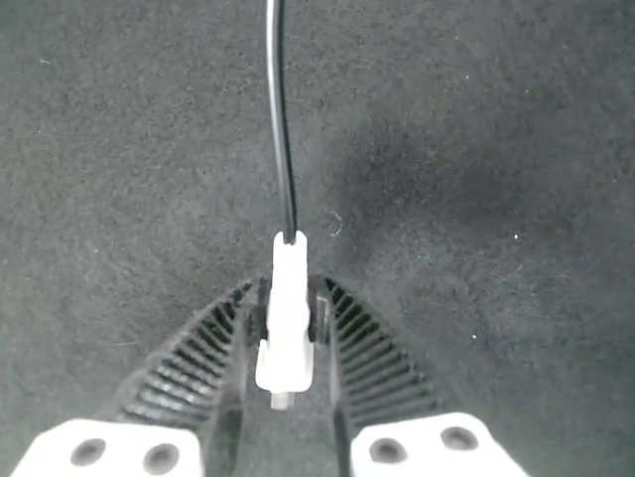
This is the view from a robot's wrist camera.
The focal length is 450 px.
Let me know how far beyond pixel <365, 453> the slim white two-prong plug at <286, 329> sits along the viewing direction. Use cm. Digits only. 4.4
